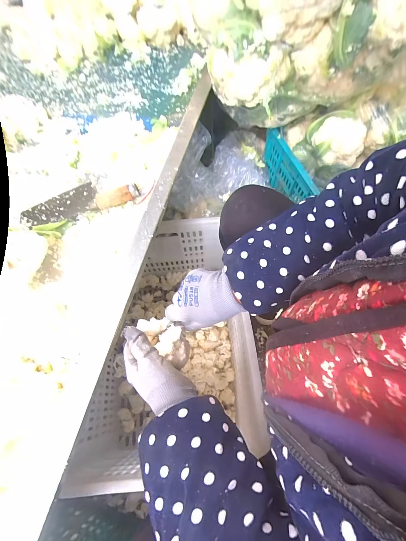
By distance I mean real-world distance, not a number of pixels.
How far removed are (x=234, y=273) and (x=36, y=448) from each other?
330mm

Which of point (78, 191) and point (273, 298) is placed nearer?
point (273, 298)

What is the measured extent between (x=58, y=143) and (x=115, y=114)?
6.33 inches

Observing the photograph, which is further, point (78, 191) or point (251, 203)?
point (78, 191)

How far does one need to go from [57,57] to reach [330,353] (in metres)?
1.072

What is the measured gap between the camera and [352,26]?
0.428 metres

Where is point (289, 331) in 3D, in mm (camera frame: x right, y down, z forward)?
(69, 49, 197)

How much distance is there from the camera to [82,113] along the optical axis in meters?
0.658

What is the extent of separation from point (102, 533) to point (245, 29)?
1079 millimetres

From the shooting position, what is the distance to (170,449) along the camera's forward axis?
0.236 meters

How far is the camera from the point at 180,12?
73.0 centimetres

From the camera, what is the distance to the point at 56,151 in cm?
59.2

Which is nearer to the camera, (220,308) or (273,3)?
(220,308)

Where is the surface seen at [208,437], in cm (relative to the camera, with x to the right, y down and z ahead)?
(0.5, 16.3, 24.1)

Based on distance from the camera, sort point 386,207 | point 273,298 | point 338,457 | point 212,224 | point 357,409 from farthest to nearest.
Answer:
point 212,224
point 273,298
point 386,207
point 357,409
point 338,457

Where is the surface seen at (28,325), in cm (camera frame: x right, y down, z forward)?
(-29.0, 9.2, 40.6)

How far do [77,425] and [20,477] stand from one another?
72 millimetres

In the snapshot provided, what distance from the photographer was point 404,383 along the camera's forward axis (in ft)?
0.438

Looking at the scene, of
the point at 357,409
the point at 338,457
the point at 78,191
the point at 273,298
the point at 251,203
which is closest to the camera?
the point at 338,457

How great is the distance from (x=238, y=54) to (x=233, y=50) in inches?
0.48

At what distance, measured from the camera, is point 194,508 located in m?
0.203

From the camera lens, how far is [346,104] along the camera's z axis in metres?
0.641

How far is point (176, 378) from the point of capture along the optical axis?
0.959 feet
